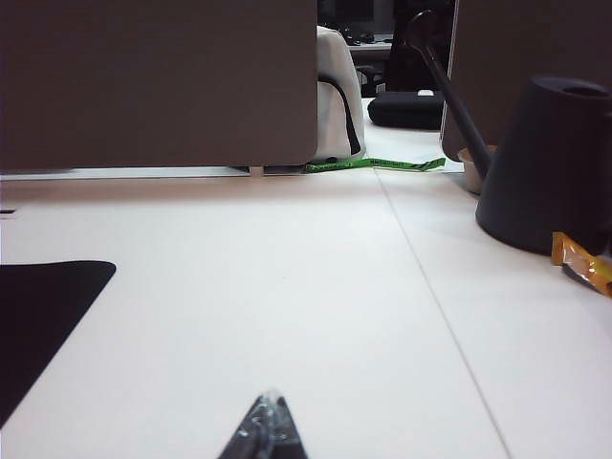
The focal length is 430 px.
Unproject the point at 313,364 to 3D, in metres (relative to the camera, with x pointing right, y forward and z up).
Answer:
(0.001, 0.329, -0.103)

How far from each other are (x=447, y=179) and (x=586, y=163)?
0.263 metres

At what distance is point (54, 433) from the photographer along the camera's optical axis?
0.276 meters

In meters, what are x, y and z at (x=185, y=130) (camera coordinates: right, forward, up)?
(-0.193, 0.670, 0.150)

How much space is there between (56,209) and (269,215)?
0.293 meters

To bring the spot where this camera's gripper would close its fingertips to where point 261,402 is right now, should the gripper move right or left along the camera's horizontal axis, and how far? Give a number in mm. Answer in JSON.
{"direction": "left", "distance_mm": 25}

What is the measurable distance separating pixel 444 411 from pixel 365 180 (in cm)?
44.5

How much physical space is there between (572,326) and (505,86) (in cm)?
41.5

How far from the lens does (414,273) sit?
44.3 centimetres

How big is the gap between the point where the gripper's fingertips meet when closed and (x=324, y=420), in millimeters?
210

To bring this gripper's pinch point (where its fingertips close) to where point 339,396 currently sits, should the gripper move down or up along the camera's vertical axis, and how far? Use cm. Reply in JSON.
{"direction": "down", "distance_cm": 8.0}

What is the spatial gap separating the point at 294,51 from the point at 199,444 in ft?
1.717

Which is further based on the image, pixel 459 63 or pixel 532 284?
pixel 459 63

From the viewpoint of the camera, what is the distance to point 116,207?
1.976 ft

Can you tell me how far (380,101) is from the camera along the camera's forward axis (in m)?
1.006

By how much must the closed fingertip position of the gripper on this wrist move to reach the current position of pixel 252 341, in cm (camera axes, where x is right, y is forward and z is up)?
(-3.9, 25.7, -5.5)

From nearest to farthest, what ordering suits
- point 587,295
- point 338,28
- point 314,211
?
point 587,295 < point 314,211 < point 338,28

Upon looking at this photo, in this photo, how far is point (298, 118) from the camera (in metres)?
0.664

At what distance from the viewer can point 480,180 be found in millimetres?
613

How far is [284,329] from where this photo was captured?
36.7cm

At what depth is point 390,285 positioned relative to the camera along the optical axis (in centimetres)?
42.5

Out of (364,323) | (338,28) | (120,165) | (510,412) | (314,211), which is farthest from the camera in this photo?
(338,28)

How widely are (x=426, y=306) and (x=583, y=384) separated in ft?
0.425

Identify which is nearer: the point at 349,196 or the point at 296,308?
the point at 296,308

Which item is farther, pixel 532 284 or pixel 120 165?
pixel 120 165

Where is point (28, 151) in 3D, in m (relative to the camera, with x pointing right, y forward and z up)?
(-0.442, 0.682, 0.120)

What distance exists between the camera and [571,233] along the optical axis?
45.5 centimetres
